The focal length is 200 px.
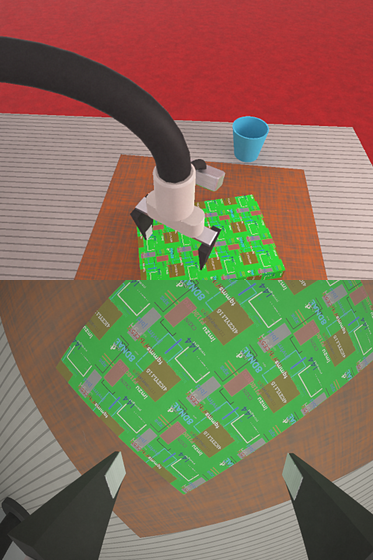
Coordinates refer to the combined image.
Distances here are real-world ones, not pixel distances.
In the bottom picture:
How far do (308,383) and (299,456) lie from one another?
91 millimetres

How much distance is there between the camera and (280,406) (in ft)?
0.456

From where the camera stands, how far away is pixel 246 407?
0.142 metres

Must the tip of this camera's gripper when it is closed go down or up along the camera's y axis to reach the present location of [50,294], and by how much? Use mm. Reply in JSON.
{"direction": "up", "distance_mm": 144}

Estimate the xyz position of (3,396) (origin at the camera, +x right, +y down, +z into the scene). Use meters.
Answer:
(-0.245, -0.030, 0.190)

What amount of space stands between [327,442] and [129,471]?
0.216 m

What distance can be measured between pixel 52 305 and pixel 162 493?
0.229 meters

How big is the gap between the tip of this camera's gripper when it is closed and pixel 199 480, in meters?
0.066

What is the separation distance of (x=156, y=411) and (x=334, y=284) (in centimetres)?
16.7

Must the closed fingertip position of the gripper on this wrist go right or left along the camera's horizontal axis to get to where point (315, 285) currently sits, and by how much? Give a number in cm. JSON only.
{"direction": "right", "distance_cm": 7.7}

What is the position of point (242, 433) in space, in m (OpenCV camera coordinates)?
(0.043, 0.011, 0.151)

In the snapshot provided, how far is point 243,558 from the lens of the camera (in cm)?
28.1

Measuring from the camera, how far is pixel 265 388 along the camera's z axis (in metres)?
0.135

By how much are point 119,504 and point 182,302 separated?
237mm

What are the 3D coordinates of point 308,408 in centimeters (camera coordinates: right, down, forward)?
(9.4, -0.9, 13.7)

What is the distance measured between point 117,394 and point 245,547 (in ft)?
0.940

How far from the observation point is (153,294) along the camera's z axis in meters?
0.115

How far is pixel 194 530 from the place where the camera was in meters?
0.249

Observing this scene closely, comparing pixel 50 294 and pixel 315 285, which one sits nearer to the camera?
pixel 315 285

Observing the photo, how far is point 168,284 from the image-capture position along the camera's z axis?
0.366ft

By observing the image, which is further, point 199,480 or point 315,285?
point 199,480

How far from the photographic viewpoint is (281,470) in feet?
0.637

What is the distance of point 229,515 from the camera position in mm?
229
